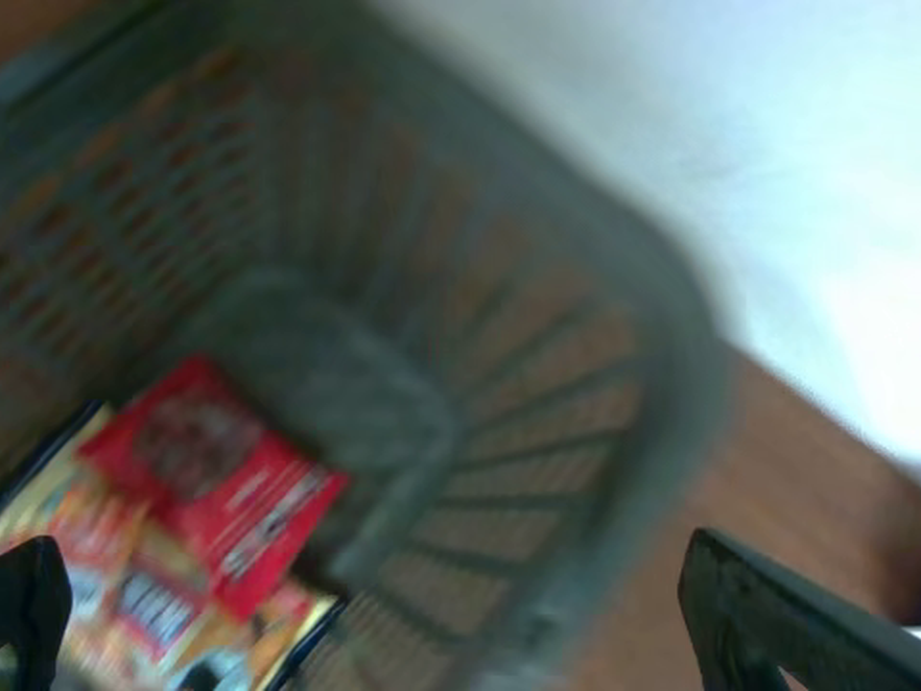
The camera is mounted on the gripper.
The red packet at pixel (188, 452) — how wide is it in reality? No need to be exact. 9cm
Report the longest visible dimension of the red packet at pixel (188, 452). No need to be exact. 15cm
